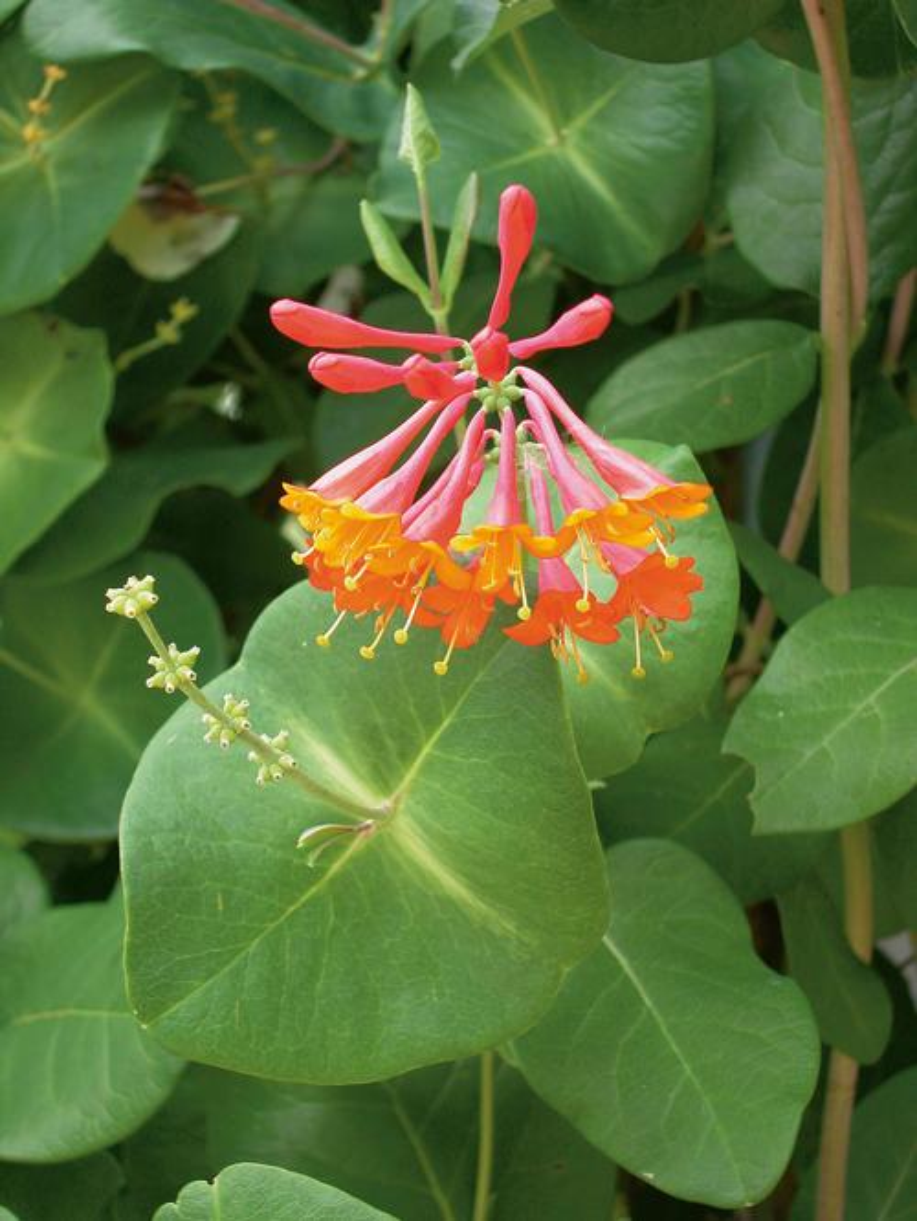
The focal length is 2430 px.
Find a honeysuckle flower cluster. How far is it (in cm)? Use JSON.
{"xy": [521, 519], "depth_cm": 40.6}
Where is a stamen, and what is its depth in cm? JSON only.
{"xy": [413, 607], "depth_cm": 40.5}
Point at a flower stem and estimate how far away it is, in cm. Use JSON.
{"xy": [248, 734], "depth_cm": 39.8}
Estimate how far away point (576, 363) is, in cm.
60.3
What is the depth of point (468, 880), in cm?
42.7
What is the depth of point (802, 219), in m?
0.52
